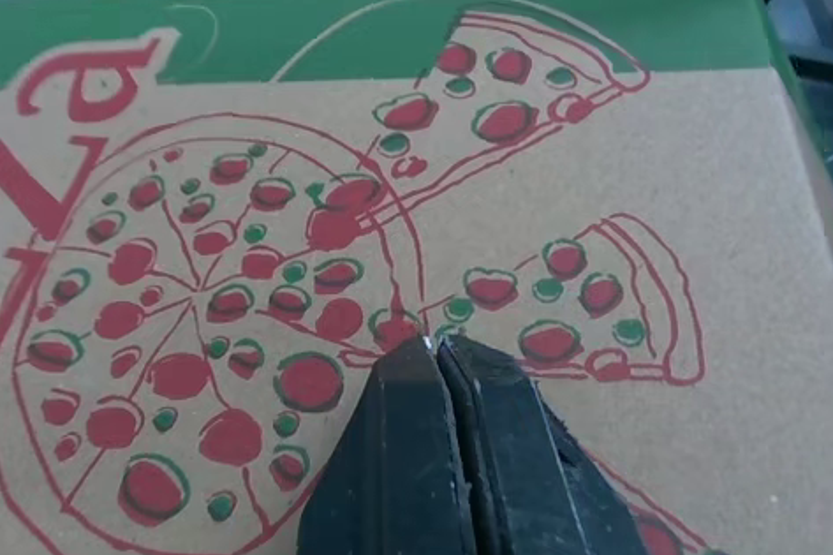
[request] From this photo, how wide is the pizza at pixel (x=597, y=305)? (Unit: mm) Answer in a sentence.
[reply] I'd estimate 37 mm.
